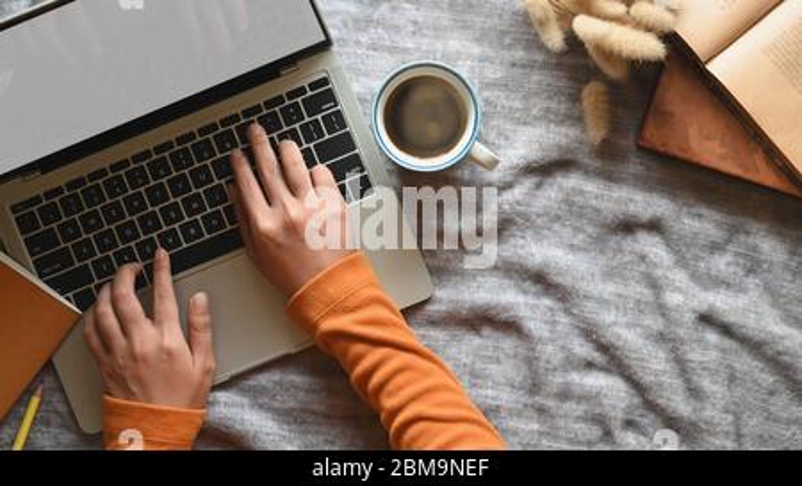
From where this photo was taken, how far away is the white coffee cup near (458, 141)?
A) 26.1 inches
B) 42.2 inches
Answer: B
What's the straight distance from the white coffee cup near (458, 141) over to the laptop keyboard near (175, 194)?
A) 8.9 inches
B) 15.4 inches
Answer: A
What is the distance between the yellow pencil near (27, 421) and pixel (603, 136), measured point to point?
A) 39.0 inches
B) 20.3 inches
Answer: B
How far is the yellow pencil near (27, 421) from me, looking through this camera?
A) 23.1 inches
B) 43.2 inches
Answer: B
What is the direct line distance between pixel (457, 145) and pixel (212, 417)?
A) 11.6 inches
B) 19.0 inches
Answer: A
